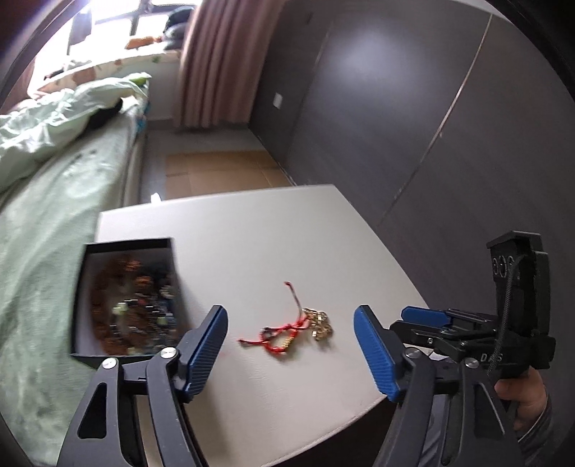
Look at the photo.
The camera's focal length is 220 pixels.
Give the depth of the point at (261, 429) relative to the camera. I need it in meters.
0.151 meters
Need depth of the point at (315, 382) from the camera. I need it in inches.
7.7 inches
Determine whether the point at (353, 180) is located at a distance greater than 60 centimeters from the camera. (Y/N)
Y
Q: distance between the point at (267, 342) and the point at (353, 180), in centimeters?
76.9 centimeters
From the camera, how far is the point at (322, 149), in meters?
0.943 meters
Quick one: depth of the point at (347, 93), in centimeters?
72.3 centimeters
